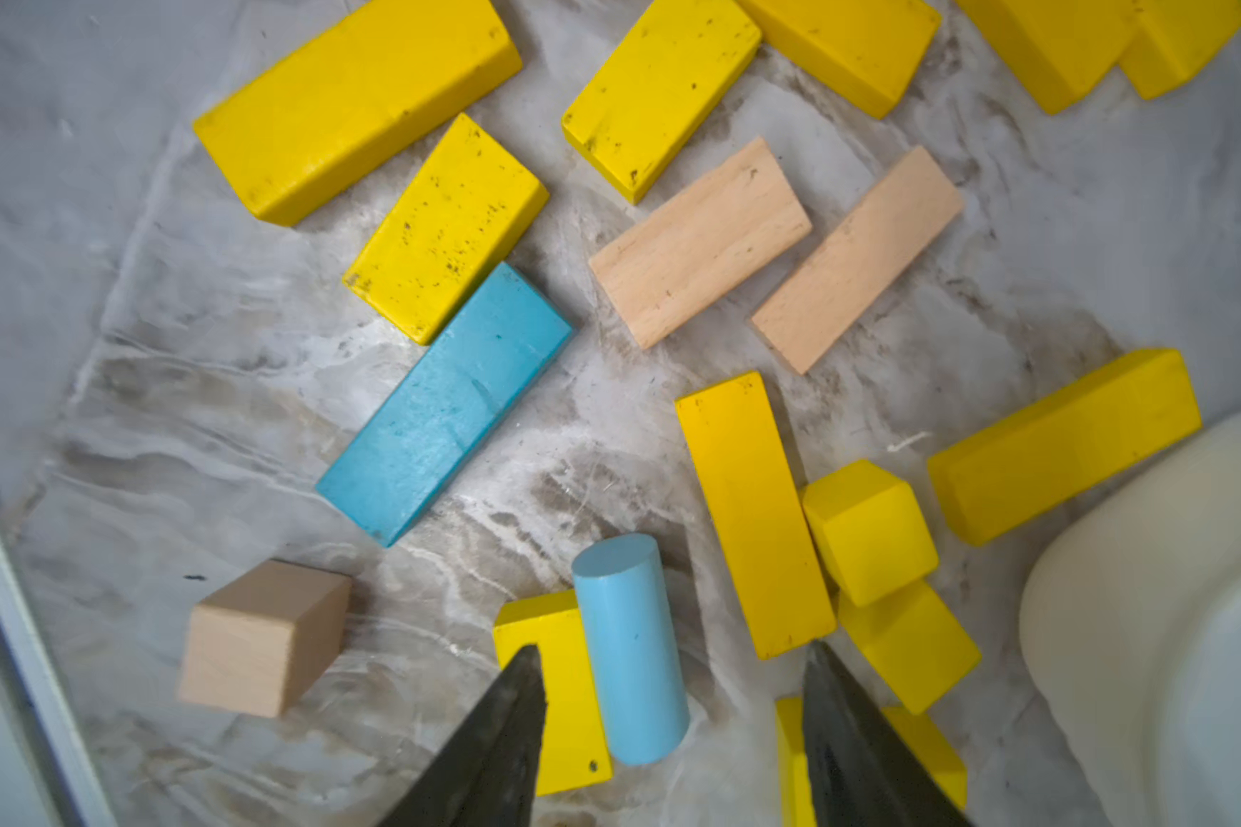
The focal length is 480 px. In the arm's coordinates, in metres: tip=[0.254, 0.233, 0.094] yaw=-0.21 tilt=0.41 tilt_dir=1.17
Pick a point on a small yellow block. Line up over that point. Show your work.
Small yellow block: pixel (568, 711)
Where the gripper would land: (662, 547)
Error right in the picture ≈ -0.031 m
Error up in the picture ≈ -0.054 m
Picture right, in the arm's axes = (cos(yaw), sin(yaw)) = (cos(-0.21), sin(-0.21)) = (0.978, -0.208)
Picture up, in the arm's axes = (-sin(yaw), cos(yaw)) = (0.208, 0.978)
Move = error right * picture right + error up * picture up = -0.031 * (0.978, -0.208) + (-0.054) * (0.208, 0.978) = (-0.042, -0.046) m
New position = tip + move = (0.254, 0.233) + (-0.042, -0.046) = (0.212, 0.187) m
Distance to move = sqrt((-0.042)^2 + (-0.046)^2) = 0.062 m
Already lined up (within 0.02 m)? 0.062 >= 0.02, so no
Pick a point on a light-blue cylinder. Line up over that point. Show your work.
Light-blue cylinder: pixel (629, 645)
Where the gripper would land: (662, 547)
Error right in the picture ≈ -0.010 m
Error up in the picture ≈ -0.025 m
Picture right, in the arm's axes = (cos(yaw), sin(yaw)) = (cos(-0.21), sin(-0.21)) = (0.978, -0.208)
Picture up, in the arm's axes = (-sin(yaw), cos(yaw)) = (0.208, 0.978)
Move = error right * picture right + error up * picture up = -0.010 * (0.978, -0.208) + (-0.025) * (0.208, 0.978) = (-0.015, -0.022) m
New position = tip + move = (0.254, 0.233) + (-0.015, -0.022) = (0.239, 0.211) m
Distance to move = sqrt((-0.015)^2 + (-0.022)^2) = 0.027 m
Already lined up (within 0.02 m)? 0.027 >= 0.02, so no
